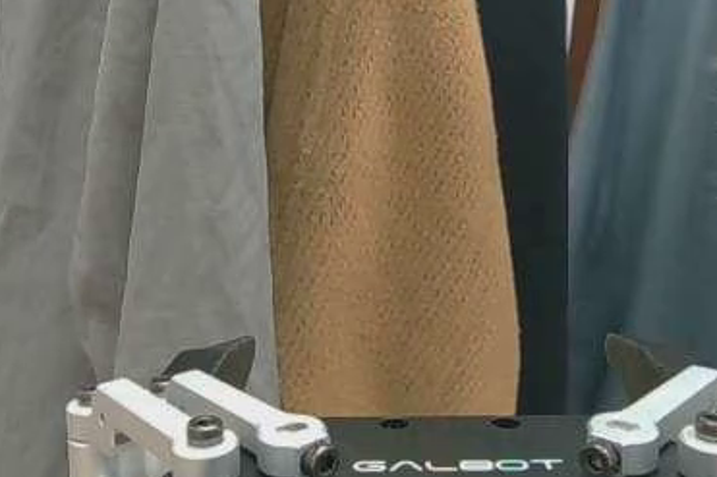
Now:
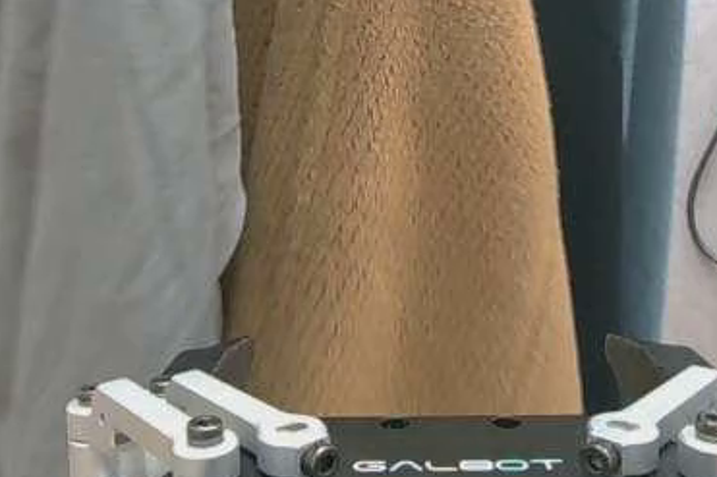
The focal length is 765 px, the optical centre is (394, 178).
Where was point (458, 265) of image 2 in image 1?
[421, 201]
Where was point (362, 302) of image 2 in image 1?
[350, 226]
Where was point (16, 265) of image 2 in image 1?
[108, 192]
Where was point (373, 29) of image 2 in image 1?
[358, 28]
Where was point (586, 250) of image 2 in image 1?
[532, 204]
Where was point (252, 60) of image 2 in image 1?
[269, 51]
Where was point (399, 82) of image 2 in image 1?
[376, 66]
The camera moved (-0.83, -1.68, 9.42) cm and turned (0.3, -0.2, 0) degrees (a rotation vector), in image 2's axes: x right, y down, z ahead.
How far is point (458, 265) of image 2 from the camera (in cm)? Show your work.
Same point in image 1: (421, 201)
Lens distortion: small
Without the rotation = (421, 201) rotated by (-0.3, 0.2, 0) degrees = (424, 205)
Shift in y = 205 - 265 = -60 px
Pixels from centre = 205 - 178 = 27 px
Depth = (focal length · move down - pixels from centre · move ahead) / shift = (765 · (-1.68) - 27 · 9.42) / (-60) = (-1285.2 - 254.34) / (-60) = -1539.54 / (-60) = 25.7 cm
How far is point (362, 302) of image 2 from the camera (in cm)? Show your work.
Same point in image 1: (350, 226)
Lens distortion: small
Without the rotation = (350, 226) rotated by (-0.3, 0.2, 0) degrees = (353, 230)
Shift in y = 230 - 302 = -72 px
Pixels from centre = 230 - 178 = 52 px
Depth = (focal length · move down - pixels from centre · move ahead) / shift = (765 · (-1.68) - 52 · 9.42) / (-72) = (-1285.2 - 489.84) / (-72) = -1775.04 / (-72) = 24.7 cm
